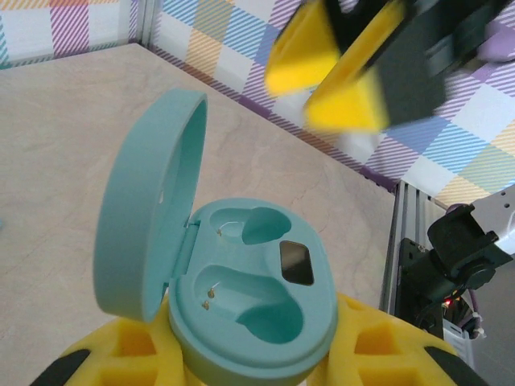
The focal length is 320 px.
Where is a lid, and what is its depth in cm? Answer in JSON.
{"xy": [149, 195], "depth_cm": 5.4}
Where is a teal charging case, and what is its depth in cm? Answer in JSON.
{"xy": [242, 265], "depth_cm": 7.7}
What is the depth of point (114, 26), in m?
0.72
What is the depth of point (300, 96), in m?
0.75
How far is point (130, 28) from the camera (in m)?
0.77
